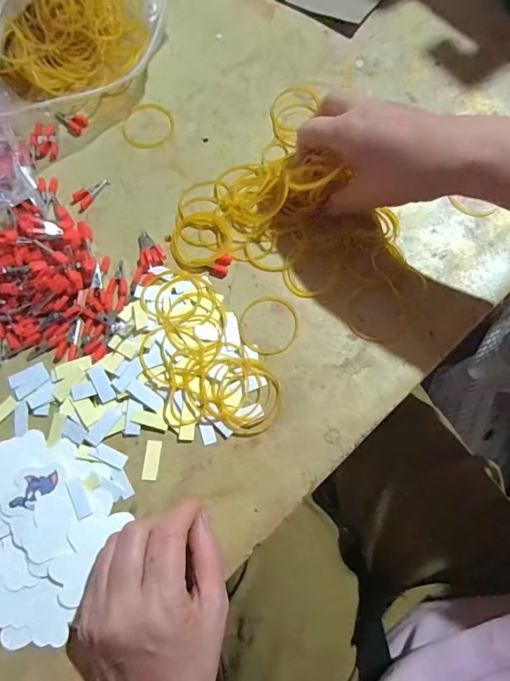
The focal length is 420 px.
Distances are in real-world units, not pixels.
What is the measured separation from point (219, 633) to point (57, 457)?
16.4 centimetres

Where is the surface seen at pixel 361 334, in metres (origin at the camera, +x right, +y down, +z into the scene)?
(0.087, -0.005, 0.345)

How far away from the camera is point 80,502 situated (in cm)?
30.4

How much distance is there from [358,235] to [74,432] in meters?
0.279

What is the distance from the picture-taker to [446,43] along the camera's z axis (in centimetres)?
41.7

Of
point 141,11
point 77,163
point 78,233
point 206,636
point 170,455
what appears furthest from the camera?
point 141,11

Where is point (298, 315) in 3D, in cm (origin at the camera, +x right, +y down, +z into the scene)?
(3.6, -2.1, 34.8)

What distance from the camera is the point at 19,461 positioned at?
1.004 ft

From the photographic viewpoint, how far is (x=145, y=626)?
23.1 centimetres

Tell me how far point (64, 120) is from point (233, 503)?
1.231 ft

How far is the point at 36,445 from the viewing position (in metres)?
0.313

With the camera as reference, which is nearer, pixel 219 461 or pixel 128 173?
pixel 219 461

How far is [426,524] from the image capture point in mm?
403

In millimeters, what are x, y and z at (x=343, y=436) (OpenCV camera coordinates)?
(68, 73, 321)

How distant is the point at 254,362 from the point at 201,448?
77 millimetres

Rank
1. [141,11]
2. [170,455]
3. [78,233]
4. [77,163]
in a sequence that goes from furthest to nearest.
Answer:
[141,11], [77,163], [78,233], [170,455]

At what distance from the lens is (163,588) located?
0.242 m

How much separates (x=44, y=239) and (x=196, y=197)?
0.133 metres

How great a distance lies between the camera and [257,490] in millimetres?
311

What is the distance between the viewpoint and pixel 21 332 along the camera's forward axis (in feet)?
1.099

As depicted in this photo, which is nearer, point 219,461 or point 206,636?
point 206,636

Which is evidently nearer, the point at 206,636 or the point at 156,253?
the point at 206,636

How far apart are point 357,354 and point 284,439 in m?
0.090
